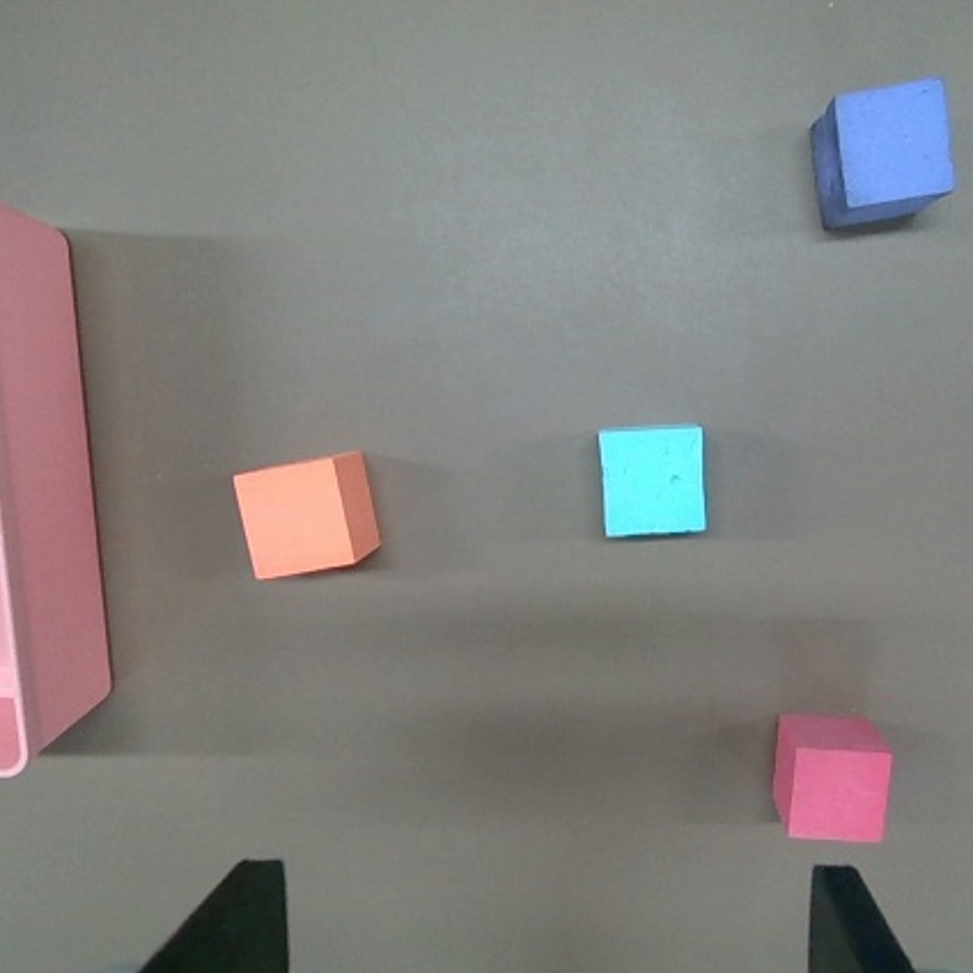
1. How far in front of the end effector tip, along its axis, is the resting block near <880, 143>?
Around 13.0 inches
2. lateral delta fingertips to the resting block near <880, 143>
6.1 inches to the right
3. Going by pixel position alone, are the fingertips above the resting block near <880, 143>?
No
